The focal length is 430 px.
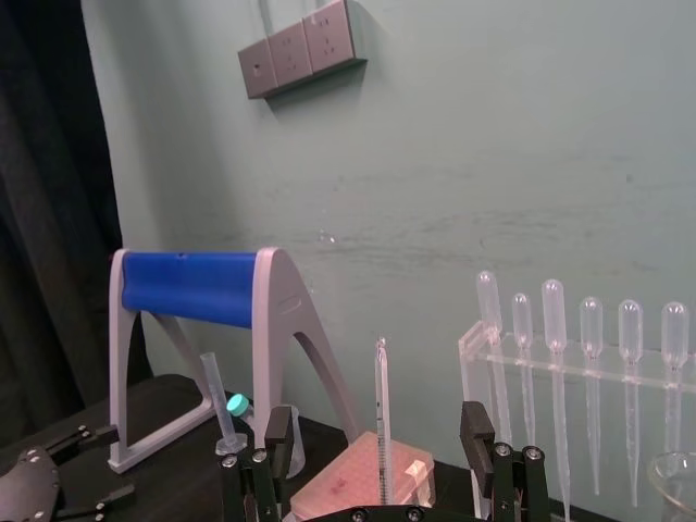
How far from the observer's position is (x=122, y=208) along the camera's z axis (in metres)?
1.352

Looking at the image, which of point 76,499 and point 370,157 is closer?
point 76,499

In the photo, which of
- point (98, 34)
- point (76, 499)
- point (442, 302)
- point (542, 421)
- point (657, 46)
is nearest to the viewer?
point (657, 46)

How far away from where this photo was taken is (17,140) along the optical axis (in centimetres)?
77.5

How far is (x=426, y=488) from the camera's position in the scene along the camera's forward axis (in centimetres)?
40.7

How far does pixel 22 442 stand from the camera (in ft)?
2.212

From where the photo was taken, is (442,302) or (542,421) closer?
(542,421)

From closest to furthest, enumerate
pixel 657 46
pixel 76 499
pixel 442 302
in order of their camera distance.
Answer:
pixel 657 46 < pixel 76 499 < pixel 442 302

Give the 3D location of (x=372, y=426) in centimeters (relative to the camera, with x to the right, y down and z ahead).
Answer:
(4.4, 34.5, 92.7)

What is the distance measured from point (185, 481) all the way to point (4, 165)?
26.62 inches

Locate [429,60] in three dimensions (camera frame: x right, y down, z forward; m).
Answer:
(0.112, -0.304, 0.623)

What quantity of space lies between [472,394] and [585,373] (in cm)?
8.9

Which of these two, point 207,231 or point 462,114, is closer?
point 462,114

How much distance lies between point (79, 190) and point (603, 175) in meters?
0.929

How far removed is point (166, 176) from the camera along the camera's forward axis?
3.732 feet

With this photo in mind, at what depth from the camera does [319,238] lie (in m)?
0.862

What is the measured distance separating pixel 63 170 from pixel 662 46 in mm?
982

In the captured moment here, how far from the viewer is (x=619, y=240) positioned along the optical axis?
0.539 m

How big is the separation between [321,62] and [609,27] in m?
0.403

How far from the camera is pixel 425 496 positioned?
406 mm

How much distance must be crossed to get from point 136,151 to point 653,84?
1.195 m

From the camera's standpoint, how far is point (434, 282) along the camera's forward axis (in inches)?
28.58

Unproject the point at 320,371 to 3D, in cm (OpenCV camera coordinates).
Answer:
(-3.3, 10.7, 44.2)
